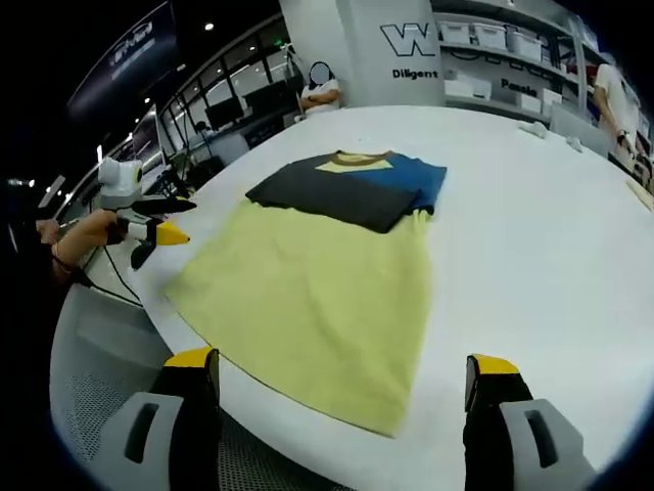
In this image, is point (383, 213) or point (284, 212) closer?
point (383, 213)

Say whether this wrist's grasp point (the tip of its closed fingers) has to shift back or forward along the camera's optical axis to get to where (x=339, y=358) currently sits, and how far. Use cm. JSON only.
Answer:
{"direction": "forward", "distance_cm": 3.3}

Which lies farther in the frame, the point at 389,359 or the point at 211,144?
the point at 211,144

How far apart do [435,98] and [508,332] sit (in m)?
2.70

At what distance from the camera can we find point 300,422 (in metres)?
0.13

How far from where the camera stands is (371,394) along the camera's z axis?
13.5cm

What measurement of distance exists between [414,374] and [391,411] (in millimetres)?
33

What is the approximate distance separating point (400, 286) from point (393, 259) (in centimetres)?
3.5

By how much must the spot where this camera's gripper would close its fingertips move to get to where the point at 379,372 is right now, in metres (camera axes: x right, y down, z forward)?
(0.020, 0.034, 0.018)

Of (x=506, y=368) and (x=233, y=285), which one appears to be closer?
(x=506, y=368)

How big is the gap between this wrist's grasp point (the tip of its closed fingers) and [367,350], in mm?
41

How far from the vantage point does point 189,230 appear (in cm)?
39.2

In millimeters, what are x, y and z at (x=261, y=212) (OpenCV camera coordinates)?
(-131, -73, 345)

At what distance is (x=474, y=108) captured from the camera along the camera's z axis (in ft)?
5.27

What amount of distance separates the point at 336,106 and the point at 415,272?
2269 millimetres

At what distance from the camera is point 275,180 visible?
0.41 meters

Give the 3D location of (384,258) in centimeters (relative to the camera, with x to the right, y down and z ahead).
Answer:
(4.9, 0.3, 22.1)

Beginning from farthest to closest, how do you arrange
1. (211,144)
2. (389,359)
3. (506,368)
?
(211,144) > (389,359) > (506,368)

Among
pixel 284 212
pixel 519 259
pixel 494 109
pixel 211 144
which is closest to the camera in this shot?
pixel 519 259

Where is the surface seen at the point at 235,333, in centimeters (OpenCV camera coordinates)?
(-10.6, 8.1, 19.6)

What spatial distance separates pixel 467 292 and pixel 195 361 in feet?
0.69

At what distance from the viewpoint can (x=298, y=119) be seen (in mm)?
1921

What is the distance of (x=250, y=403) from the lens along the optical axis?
14.3 cm

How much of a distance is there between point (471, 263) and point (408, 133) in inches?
17.91

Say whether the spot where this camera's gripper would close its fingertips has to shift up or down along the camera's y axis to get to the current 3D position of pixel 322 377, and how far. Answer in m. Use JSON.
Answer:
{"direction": "down", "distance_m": 0.042}

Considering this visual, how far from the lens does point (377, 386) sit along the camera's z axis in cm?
13.9

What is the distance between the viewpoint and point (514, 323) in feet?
0.45
